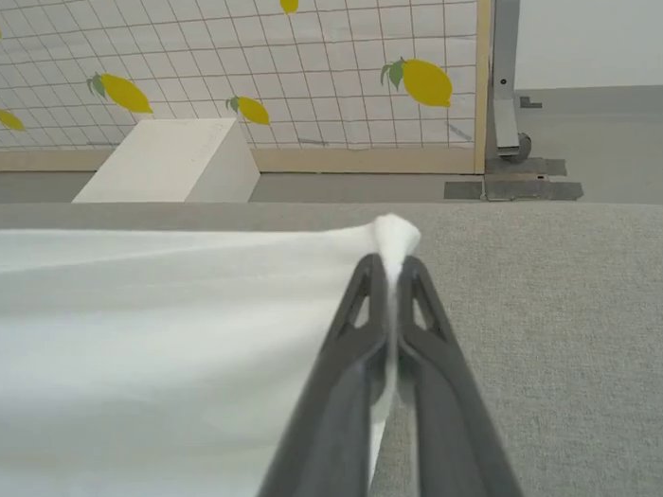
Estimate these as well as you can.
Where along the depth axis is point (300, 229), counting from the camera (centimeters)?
I'd say 37.5 cm.
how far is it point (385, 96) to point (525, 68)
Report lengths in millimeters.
Roughly 312 mm in a straight line.
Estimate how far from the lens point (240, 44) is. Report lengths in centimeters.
Depth: 80.1 cm.
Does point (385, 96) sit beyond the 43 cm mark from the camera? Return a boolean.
true
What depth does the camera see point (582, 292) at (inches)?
Around 11.1 in.
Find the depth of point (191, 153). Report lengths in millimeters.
About 876 mm from the camera.
